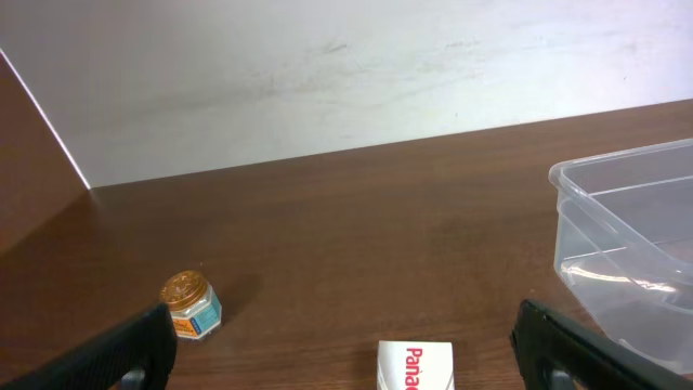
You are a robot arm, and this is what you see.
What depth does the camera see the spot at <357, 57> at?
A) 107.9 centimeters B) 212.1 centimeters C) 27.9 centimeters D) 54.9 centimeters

D) 54.9 centimeters

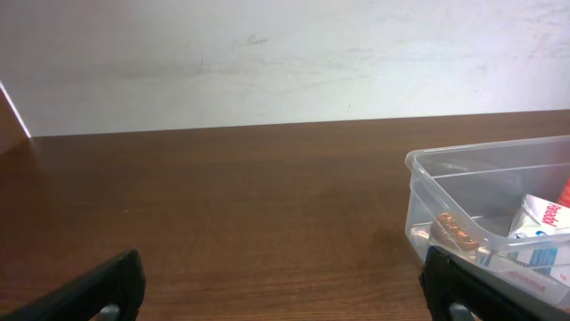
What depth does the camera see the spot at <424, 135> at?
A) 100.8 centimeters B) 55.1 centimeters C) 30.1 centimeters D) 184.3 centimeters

B) 55.1 centimeters

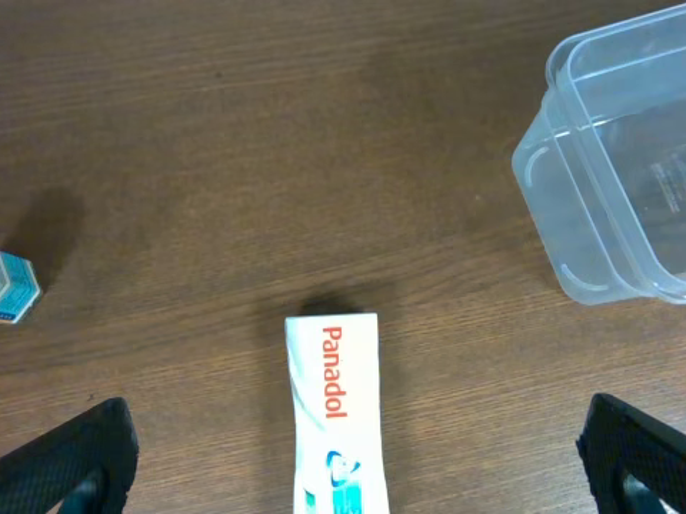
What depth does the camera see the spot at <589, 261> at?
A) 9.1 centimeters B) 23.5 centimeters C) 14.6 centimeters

B) 23.5 centimeters

